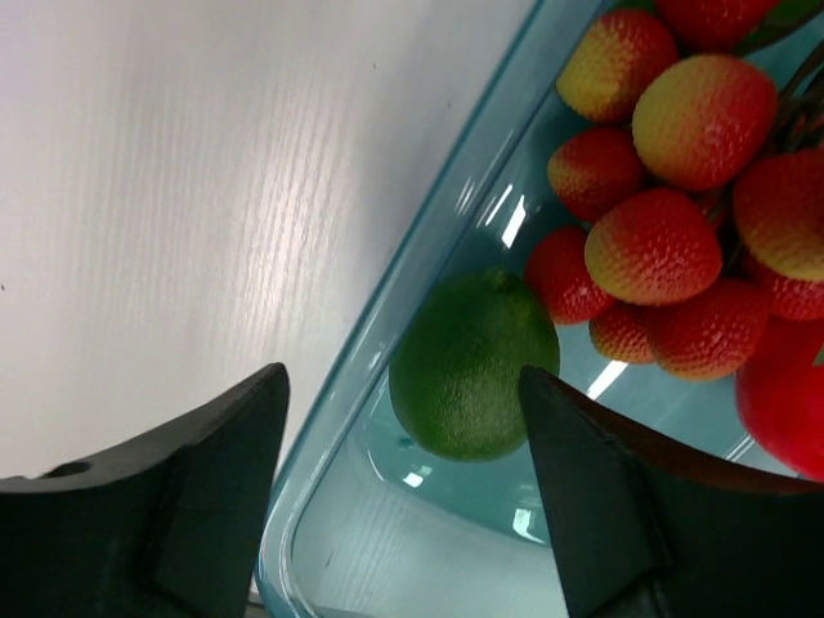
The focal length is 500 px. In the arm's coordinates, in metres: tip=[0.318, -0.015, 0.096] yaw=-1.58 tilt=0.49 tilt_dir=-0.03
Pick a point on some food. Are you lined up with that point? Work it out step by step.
Food: pixel (653, 245)
Spot straight below the gripper: (407, 321)
Gap right in the image ≈ 0.074 m
Gap up in the image ≈ 0.038 m
Image right, in the arm's axes = (cos(yaw), sin(yaw)) = (cos(-1.58), sin(-1.58)) = (-0.009, -1.000)
Image up, in the arm's axes = (-sin(yaw), cos(yaw)) = (1.000, -0.009)
Move = gap right × image right + gap up × image up = 0.074 × (-0.009, -1.000) + 0.038 × (1.000, -0.009) = (0.037, -0.074) m
Target = tip + move = (0.318, -0.015) + (0.037, -0.074) = (0.355, -0.089) m
Distance to move = √(0.037² + (-0.074)²) = 0.083 m
Lined up (within 0.02 m)? 0.083 ≥ 0.02, so no
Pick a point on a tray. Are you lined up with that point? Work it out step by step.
Tray: pixel (509, 219)
Spot straight below the gripper: (407, 321)
Gap right in the image ≈ 0.045 m
Gap up in the image ≈ 0.030 m
Image right, in the arm's axes = (cos(yaw), sin(yaw)) = (cos(-1.58), sin(-1.58)) = (-0.009, -1.000)
Image up, in the arm's axes = (-sin(yaw), cos(yaw)) = (1.000, -0.009)
Move = gap right × image right + gap up × image up = 0.045 × (-0.009, -1.000) + 0.030 × (1.000, -0.009) = (0.030, -0.045) m
Target = tip + move = (0.318, -0.015) + (0.030, -0.045) = (0.348, -0.060) m
Distance to move = √(0.030² + (-0.045)²) = 0.054 m
Lined up (within 0.02 m)? 0.054 ≥ 0.02, so no
